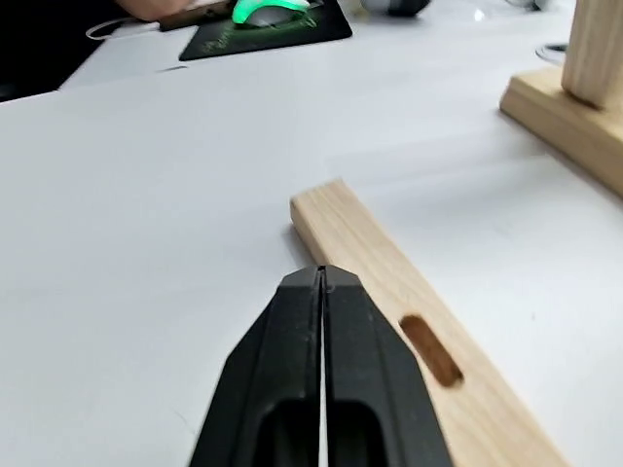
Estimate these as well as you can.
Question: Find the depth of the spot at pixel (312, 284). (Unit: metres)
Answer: 0.078 m

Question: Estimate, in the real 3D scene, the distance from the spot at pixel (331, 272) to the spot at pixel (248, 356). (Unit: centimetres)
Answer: 3.2 cm

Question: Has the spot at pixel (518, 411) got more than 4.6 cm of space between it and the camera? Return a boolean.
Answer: true

